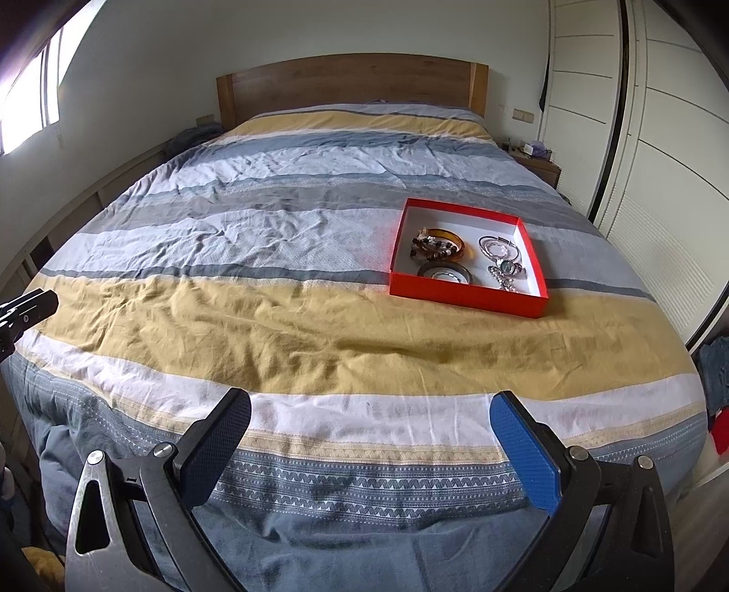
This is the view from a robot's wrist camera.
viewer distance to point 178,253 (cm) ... 42.0
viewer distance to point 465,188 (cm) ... 62.2
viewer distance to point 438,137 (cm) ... 114.2
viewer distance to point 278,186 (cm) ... 62.0
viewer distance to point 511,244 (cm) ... 42.7
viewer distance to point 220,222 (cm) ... 49.3
